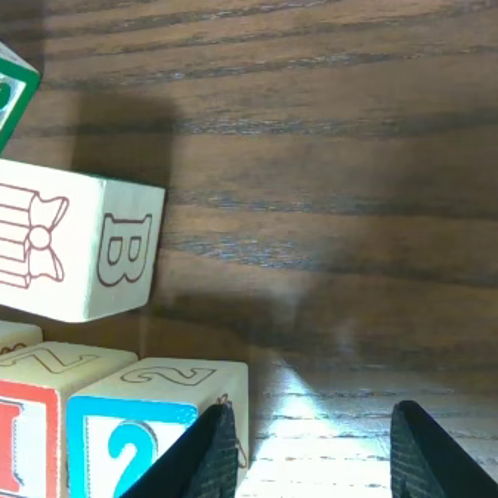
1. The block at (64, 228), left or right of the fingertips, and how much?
left: 4.8 cm
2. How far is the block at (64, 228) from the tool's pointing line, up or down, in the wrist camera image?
up: 3.9 cm
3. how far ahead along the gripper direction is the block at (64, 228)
~1.6 cm
